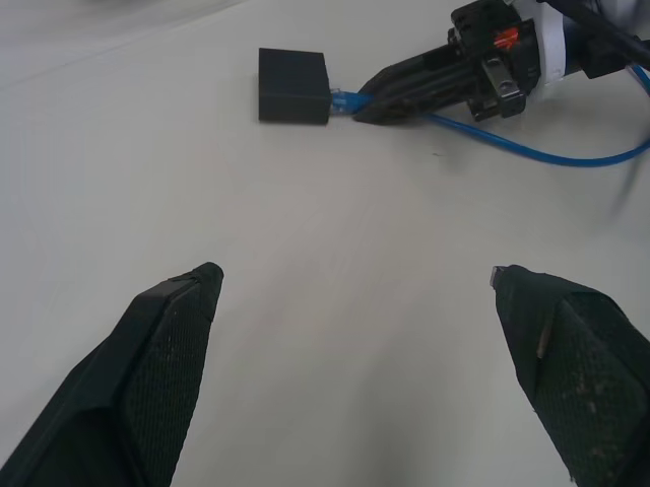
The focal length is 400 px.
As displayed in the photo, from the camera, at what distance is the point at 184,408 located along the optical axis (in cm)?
7.8

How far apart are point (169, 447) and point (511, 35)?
0.796 feet

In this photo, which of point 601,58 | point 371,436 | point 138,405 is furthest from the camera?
point 601,58

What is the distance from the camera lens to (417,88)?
0.238m

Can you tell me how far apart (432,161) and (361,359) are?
14.4 centimetres

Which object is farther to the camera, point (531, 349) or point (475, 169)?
point (475, 169)

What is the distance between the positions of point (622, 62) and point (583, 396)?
0.738 feet

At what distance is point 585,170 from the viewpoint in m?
0.272

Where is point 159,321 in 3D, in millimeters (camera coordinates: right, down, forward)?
(-29, 13, 69)

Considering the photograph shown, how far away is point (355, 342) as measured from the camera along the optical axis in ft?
0.579

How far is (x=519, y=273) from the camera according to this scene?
89mm

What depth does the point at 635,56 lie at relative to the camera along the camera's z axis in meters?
0.202

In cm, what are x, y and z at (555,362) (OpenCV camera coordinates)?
(4.2, 2.2, 7.3)

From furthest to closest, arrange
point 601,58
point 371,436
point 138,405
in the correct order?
point 601,58 → point 371,436 → point 138,405

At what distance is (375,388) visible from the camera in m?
0.163

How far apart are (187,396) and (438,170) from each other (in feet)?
0.703

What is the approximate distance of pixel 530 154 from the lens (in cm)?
26.6

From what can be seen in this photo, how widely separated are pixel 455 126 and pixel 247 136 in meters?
0.139

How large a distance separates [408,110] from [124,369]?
227 millimetres

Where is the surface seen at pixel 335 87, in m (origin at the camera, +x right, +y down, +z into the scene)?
(0.007, -0.108, 0.274)

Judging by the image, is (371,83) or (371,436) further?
(371,83)

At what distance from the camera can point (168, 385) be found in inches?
2.78

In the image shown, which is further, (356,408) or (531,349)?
(356,408)
